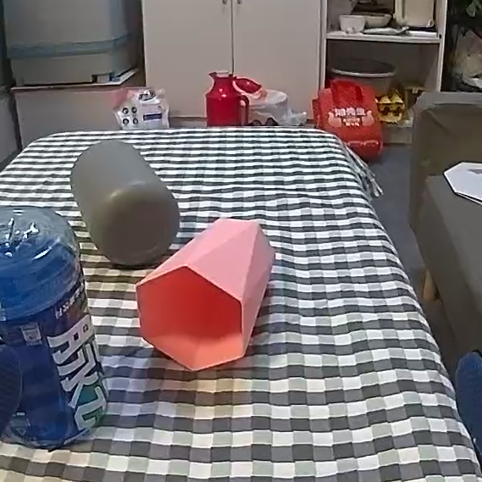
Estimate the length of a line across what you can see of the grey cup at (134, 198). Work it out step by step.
Real span ≈ 6.5 cm
Edges: (86, 225), (163, 183)
Span in the image = √((163 − 86)² + (225 − 183)²) = 88 px
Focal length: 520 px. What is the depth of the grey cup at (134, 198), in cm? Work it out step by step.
Distance from the camera = focal length × real span / span in the image = 520 × 6.5 / 88 = 38.4 cm
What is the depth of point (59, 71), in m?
1.975
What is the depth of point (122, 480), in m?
0.217
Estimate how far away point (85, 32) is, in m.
1.895
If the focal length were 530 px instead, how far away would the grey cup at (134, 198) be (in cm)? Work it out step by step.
Distance from the camera = focal length × real span / span in the image = 530 × 6.5 / 88 = 39.1 cm
